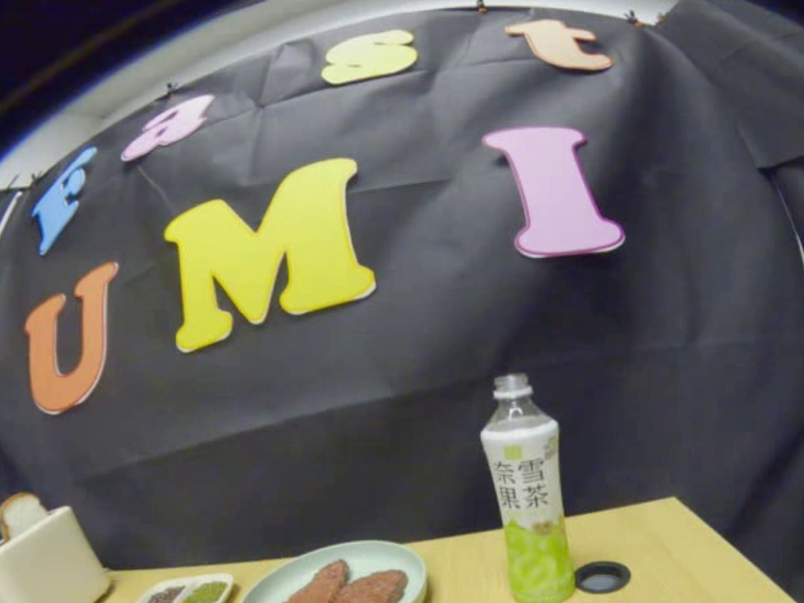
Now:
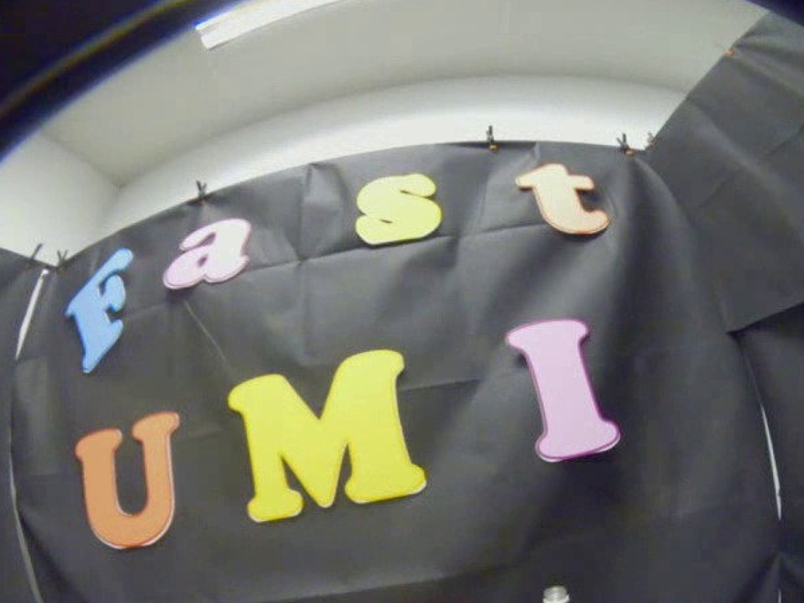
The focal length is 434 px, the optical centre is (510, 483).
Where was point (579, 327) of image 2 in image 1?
[574, 134]
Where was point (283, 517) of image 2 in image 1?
[212, 343]
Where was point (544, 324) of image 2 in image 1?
[531, 129]
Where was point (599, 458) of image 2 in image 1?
[597, 262]
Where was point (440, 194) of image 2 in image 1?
[419, 41]
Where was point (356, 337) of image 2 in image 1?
[307, 155]
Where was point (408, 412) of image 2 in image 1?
[359, 214]
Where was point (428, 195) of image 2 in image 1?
[405, 43]
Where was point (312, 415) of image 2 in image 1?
[248, 230]
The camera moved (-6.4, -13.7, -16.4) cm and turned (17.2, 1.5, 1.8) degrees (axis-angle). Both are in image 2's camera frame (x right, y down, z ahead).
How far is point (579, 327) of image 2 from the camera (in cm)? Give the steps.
Match in image 1: (574, 134)
Lens distortion: too large to triangulate
Depth: about 79.6 cm
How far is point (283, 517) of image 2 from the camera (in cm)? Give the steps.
Match in image 1: (212, 343)
Lens distortion: too large to triangulate
Depth: about 70.6 cm
